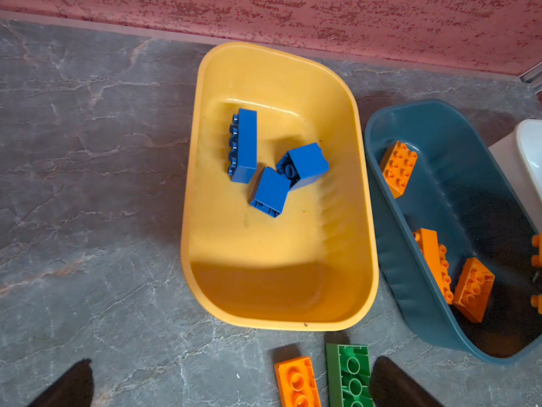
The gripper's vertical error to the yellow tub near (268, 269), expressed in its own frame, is 8.2 cm down.
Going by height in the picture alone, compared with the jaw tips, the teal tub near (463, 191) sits higher.
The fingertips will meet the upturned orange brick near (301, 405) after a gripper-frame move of 6.1 cm to the right, 15.8 cm down and 8.5 cm forward.
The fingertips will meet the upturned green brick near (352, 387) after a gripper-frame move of 10.9 cm to the right, 15.4 cm down and 9.7 cm forward.
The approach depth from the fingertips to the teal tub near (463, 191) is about 25.5 cm.
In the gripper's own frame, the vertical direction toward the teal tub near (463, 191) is down.
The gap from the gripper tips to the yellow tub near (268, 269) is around 18.6 cm.
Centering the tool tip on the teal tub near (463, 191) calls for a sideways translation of 28.7 cm to the right.
